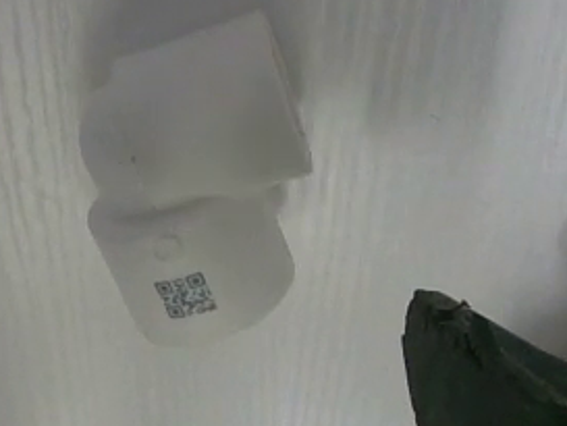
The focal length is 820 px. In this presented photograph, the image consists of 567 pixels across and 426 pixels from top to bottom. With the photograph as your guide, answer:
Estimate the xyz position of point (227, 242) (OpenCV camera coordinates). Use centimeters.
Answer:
(-1.1, 0.6, 16.2)

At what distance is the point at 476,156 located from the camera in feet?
0.613

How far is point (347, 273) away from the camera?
0.203 metres

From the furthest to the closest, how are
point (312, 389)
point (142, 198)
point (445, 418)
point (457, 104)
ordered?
point (312, 389)
point (457, 104)
point (142, 198)
point (445, 418)

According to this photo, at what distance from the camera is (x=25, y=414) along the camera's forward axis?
229 mm

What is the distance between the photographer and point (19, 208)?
0.633 ft

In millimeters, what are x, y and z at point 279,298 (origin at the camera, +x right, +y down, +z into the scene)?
(-1, 18, 173)

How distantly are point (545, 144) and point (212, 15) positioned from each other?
0.257 ft

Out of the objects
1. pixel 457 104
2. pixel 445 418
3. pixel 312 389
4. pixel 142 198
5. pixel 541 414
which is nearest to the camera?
pixel 541 414

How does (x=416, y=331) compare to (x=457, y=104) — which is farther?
(x=457, y=104)

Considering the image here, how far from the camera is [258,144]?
155 millimetres

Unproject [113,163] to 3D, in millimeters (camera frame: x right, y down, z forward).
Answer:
(-34, -10, 158)

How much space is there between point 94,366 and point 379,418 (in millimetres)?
79

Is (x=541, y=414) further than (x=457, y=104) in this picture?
No

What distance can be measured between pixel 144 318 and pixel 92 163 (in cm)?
3.4

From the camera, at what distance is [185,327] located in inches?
6.58

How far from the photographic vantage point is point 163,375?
0.723 ft

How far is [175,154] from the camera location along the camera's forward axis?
0.504ft

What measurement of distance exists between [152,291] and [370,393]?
0.085 m

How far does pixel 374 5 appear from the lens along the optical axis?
0.168 m

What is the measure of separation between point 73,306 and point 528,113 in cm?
12.0

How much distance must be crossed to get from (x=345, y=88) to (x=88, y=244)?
0.073 meters
